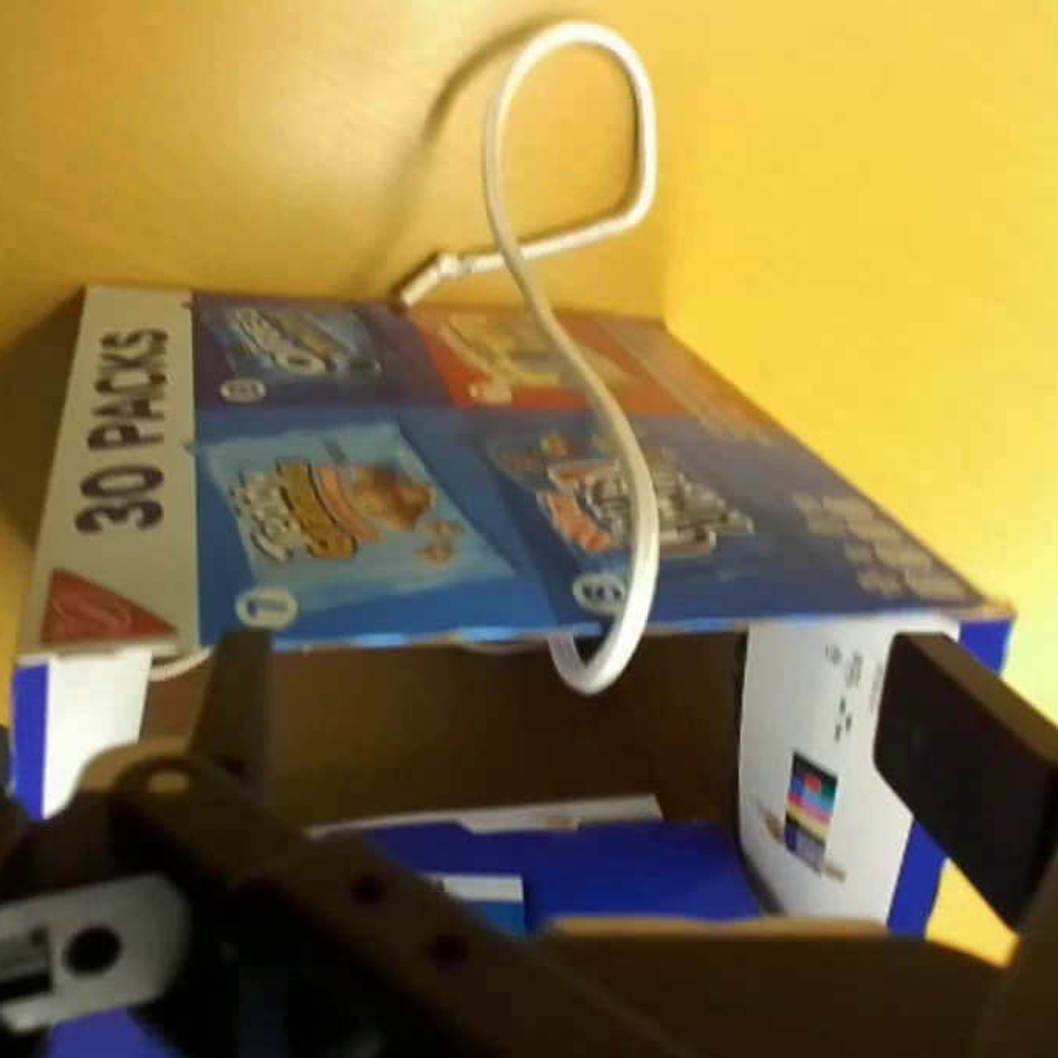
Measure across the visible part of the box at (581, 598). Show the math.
Real size ≈ 24.3 cm
Endpoints: (40, 525), (1001, 656)
Apparent size = sqrt((1001 - 40)^2 + (656 - 525)^2) = 970 px
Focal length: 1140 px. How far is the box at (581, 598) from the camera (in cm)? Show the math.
Depth = focal length * real size / apparent size = 1140 * 24.3 / 970 = 28.6 cm
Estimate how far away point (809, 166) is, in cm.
45.1
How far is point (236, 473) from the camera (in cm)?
31.2
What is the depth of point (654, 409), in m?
0.378
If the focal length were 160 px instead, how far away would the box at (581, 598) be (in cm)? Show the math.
Depth = focal length * real size / apparent size = 160 * 24.3 / 970 = 4.0 cm
